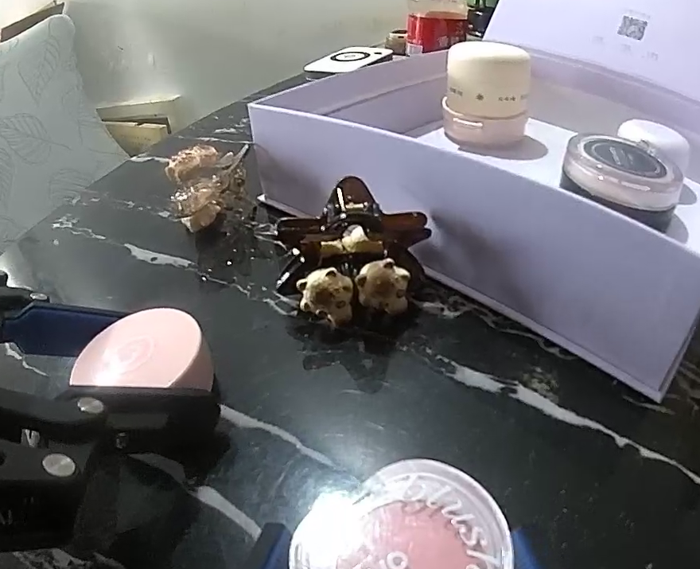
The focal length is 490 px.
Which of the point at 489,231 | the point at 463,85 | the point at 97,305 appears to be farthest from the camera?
the point at 463,85

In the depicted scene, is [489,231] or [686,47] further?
[686,47]

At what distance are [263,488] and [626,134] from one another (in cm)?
28.0

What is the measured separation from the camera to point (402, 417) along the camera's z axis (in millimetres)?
151

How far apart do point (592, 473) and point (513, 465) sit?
0.026 m

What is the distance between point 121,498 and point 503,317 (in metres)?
0.154

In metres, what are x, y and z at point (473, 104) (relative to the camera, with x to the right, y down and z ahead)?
(0.074, -0.118, 0.291)

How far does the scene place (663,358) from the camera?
5.38 inches

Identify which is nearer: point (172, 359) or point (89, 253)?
point (172, 359)

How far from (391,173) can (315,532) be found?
13.6cm

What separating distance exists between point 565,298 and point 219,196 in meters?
0.172

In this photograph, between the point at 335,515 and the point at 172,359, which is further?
the point at 172,359

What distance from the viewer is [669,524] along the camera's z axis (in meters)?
0.109

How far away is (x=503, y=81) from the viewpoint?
27.7cm

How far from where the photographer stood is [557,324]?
16.7 centimetres

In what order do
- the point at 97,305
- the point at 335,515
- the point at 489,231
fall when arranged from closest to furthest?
the point at 335,515 → the point at 489,231 → the point at 97,305

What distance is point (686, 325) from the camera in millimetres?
126

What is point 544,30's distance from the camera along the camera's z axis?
0.323 metres

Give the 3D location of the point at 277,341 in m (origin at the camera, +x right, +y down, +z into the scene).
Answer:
(-0.028, 0.021, 0.184)

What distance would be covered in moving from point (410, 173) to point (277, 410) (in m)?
0.100

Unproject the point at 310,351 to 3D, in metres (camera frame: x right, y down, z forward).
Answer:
(-0.015, 0.024, 0.179)

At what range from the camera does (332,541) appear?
10.7cm

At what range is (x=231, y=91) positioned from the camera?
0.831 meters
